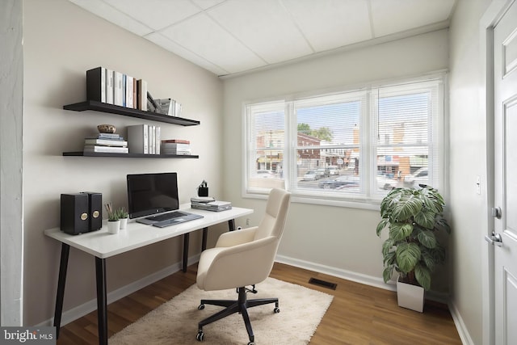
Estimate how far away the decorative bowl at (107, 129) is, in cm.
206.4
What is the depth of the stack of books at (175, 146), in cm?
263.3
